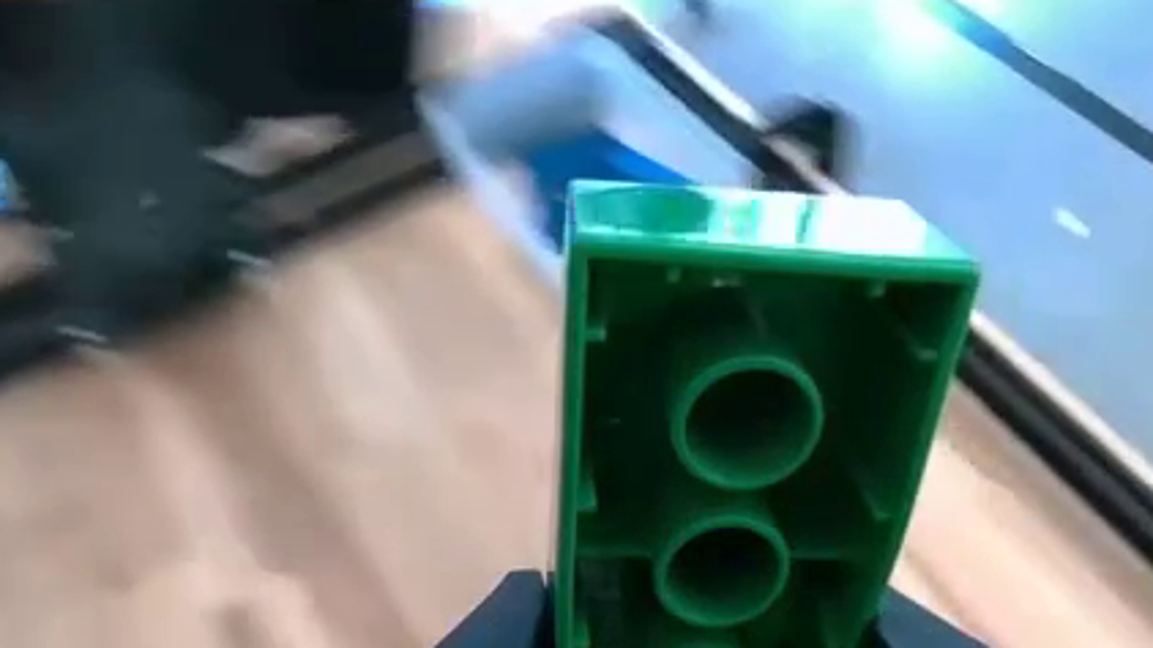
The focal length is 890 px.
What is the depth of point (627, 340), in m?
0.084
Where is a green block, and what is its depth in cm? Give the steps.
Pixel: (769, 304)
Endpoints: (561, 496), (910, 509)
Apparent size = √((910 − 561)² + (509 − 496)²) = 349 px
Real size ≈ 3.2 cm
Depth = focal length × real size ÷ apparent size = 890 × 3.2 ÷ 349 = 8.2 cm
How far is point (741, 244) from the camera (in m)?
0.071
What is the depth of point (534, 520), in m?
0.473
